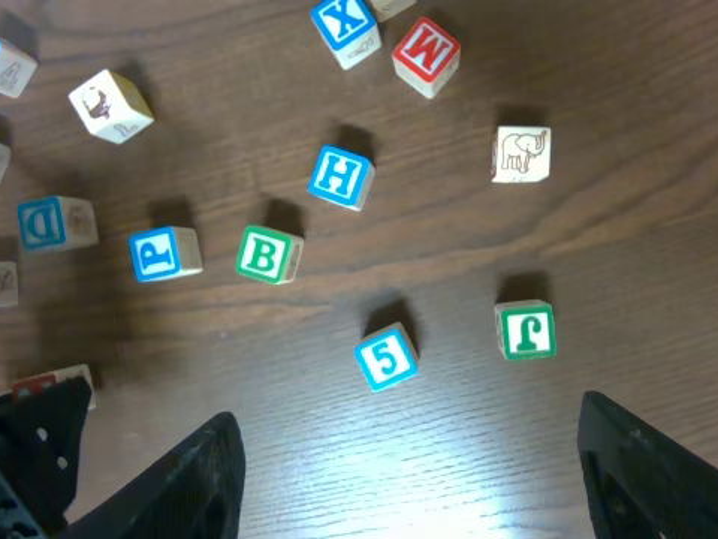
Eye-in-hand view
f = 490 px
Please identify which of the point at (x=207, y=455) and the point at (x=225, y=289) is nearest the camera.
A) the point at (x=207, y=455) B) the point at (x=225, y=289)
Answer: A
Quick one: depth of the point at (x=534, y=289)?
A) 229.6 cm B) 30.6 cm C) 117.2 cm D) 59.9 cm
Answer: B
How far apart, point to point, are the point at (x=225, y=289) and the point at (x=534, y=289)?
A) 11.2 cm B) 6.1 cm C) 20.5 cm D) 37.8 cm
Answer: C
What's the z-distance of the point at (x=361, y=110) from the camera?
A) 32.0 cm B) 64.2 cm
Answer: A
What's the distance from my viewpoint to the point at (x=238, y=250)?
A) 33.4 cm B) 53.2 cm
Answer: A
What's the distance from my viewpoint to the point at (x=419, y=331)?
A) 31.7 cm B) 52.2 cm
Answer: A
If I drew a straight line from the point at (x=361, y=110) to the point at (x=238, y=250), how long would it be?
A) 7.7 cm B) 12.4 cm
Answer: B
